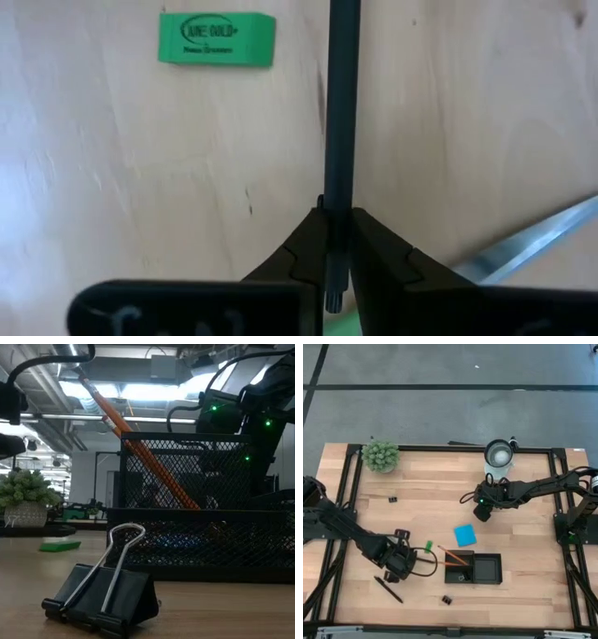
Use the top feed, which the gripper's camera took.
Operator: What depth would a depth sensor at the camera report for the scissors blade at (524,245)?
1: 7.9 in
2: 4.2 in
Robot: 2
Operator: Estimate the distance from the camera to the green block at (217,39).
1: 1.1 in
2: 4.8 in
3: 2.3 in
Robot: 2
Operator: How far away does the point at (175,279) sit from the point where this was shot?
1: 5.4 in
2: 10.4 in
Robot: 1
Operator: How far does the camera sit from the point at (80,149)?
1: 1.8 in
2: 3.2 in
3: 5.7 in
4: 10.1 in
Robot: 3
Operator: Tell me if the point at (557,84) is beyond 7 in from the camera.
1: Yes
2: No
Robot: 2
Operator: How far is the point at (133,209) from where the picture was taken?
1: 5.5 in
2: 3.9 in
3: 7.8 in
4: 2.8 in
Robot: 1
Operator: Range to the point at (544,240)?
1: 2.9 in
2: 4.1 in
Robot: 2
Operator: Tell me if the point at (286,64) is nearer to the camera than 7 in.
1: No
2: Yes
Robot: 2
